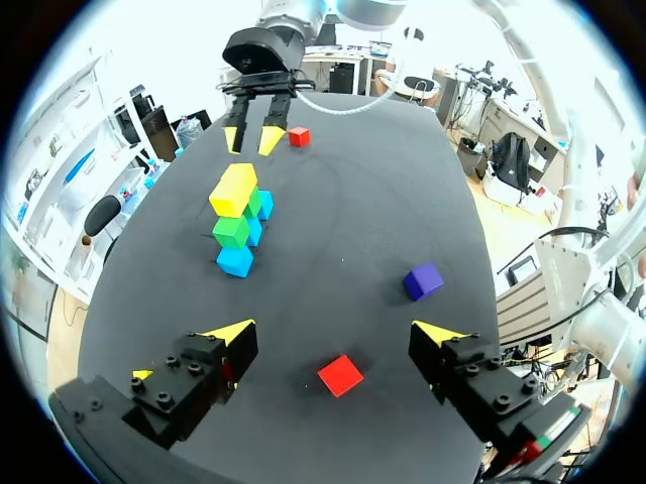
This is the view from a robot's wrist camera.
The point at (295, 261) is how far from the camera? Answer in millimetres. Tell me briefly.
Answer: The range from the camera to the point at (295, 261) is 257 mm.
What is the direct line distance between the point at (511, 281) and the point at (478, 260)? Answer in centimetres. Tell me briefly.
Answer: The distance of the point at (511, 281) from the point at (478, 260) is about 126.9 cm.
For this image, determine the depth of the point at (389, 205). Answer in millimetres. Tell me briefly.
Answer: Seen from the camera, the point at (389, 205) lies at a depth of 310 mm.
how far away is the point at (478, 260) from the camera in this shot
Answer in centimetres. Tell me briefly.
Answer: The estimated depth of the point at (478, 260) from the camera is 25.9 cm.
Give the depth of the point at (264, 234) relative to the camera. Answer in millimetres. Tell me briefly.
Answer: Seen from the camera, the point at (264, 234) lies at a depth of 279 mm.
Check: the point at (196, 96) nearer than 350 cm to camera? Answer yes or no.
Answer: yes
